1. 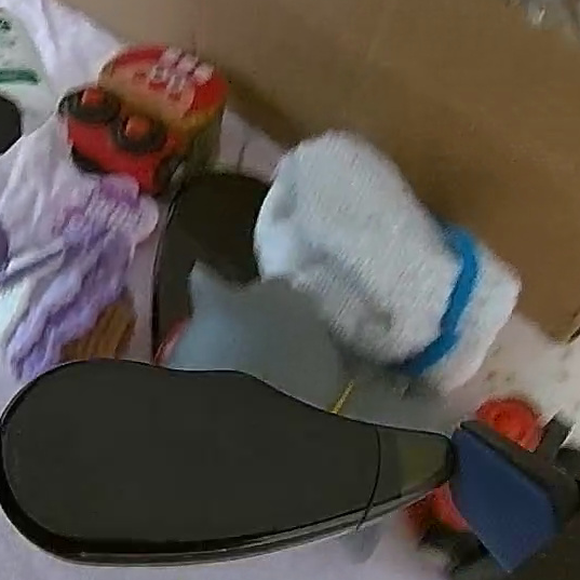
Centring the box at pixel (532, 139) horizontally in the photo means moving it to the left.
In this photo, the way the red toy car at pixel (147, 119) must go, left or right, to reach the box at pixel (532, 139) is right.
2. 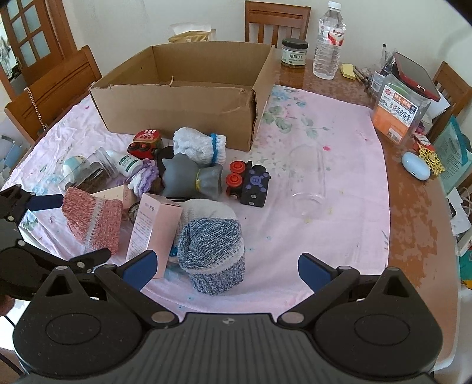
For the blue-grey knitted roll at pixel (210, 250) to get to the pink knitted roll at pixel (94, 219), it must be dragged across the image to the left.
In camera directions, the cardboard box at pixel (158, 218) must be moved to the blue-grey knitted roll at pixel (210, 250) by 4.9 centimetres right, 2.2 centimetres down and 2.5 centimetres back.
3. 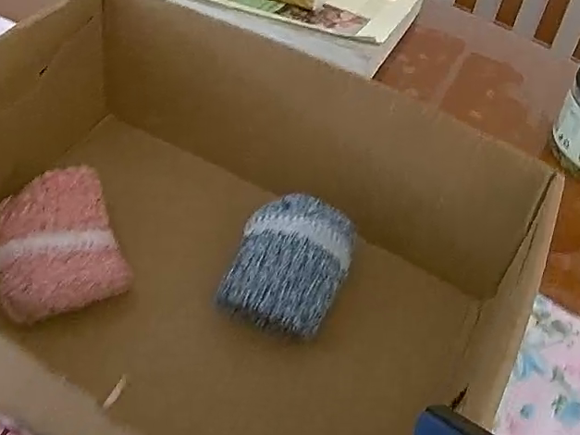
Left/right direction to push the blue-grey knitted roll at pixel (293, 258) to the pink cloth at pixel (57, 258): left.
